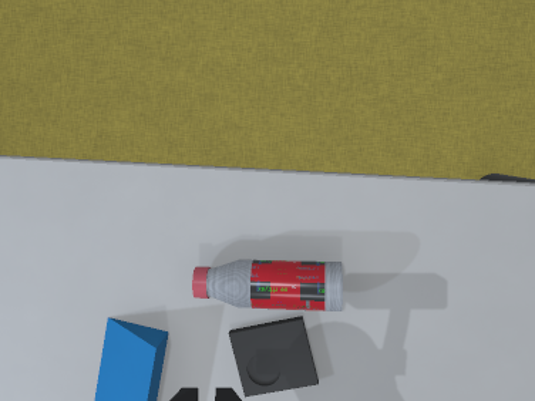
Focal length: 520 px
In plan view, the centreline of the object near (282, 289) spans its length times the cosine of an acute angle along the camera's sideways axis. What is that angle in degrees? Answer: 0 degrees
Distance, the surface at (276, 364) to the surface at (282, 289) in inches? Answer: 3.7 in
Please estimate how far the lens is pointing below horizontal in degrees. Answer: 82 degrees
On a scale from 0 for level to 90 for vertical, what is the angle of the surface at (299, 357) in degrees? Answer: 0 degrees
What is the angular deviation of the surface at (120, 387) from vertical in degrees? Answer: 57 degrees
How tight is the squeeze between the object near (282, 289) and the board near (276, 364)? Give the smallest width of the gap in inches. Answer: 0.6 in
